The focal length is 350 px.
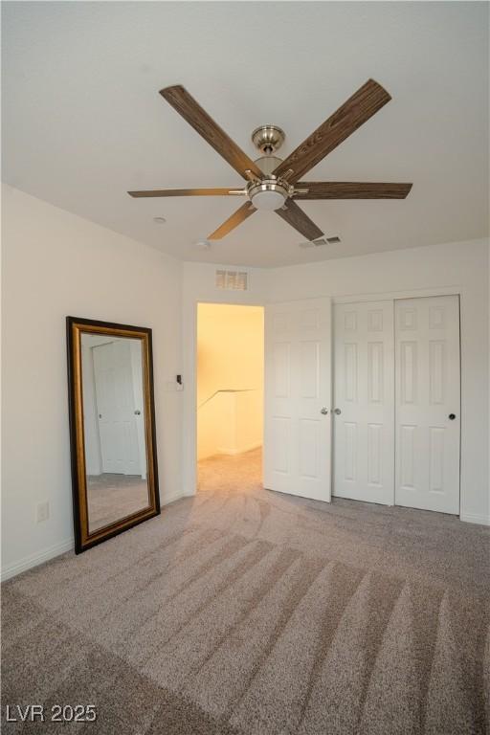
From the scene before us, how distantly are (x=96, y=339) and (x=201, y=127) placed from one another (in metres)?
2.04

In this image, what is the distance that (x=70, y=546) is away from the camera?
2693 millimetres

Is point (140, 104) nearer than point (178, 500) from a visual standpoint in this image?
Yes

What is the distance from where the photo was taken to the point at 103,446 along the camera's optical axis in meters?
2.94

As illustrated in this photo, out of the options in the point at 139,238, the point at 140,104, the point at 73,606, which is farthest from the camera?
the point at 139,238

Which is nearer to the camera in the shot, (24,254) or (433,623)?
(433,623)

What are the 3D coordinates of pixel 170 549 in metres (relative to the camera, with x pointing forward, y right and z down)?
(2.67, -0.56, 1.38)

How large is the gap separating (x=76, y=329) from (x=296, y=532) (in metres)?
2.44

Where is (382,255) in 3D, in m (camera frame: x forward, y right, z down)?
(3.61, 1.41, -1.15)

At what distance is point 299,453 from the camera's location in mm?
3889

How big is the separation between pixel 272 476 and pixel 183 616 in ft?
7.26

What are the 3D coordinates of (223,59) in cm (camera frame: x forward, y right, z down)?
(139, -9, -122)

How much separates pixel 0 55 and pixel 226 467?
4.61 metres

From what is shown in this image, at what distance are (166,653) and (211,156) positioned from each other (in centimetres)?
260

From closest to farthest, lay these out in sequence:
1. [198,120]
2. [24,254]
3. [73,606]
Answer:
[198,120], [73,606], [24,254]

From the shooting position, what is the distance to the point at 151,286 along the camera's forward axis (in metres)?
3.49

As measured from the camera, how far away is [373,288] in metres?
3.67

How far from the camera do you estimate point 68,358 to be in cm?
267

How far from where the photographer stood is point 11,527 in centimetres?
233

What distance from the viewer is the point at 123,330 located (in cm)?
313

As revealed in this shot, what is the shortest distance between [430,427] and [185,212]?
9.78 feet

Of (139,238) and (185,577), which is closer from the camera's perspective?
(185,577)

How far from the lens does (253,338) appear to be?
6777 mm
